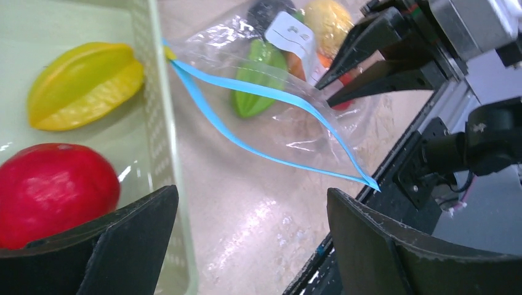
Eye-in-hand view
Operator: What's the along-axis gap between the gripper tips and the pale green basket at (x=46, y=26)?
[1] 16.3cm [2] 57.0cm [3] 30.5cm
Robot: [1]
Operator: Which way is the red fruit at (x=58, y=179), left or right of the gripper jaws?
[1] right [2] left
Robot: [2]
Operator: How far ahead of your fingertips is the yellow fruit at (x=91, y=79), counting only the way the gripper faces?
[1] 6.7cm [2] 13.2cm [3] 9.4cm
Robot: [3]
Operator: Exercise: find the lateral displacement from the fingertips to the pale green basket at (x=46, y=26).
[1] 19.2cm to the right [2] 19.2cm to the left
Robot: [2]
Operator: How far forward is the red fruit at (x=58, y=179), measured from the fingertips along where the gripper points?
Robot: 0.9cm.
